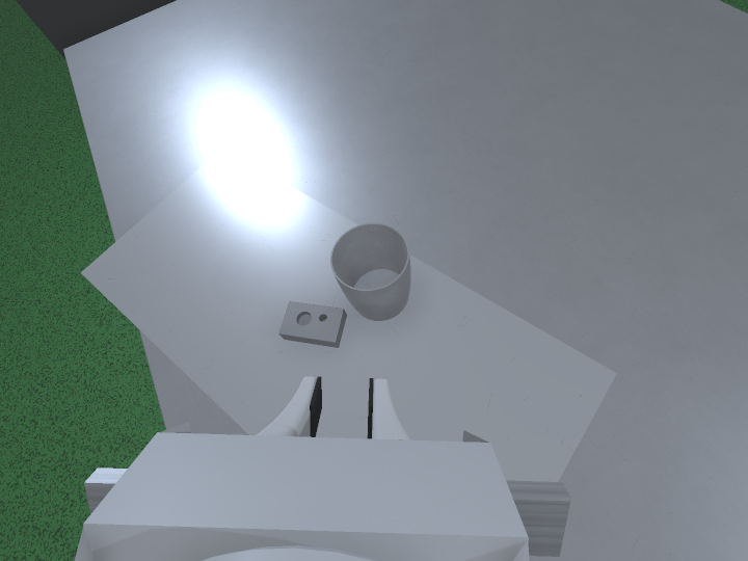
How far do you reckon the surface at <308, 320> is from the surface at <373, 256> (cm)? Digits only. 11.1
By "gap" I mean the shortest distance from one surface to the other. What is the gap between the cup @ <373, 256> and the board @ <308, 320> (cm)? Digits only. 1.0
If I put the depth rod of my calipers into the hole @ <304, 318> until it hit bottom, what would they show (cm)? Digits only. 0.9
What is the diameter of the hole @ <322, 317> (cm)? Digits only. 1.0
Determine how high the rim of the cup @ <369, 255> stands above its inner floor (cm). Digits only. 8.8
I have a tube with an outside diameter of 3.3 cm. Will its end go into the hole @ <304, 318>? Nope.
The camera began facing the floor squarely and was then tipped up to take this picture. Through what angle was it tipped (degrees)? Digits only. 29
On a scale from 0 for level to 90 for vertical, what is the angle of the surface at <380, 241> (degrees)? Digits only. 88
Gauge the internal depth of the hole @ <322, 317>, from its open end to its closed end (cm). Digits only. 1.4
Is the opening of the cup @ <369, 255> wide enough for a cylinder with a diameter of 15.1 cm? Nope.
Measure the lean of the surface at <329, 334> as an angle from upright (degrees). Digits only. 90
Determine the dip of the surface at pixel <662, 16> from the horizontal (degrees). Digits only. 0
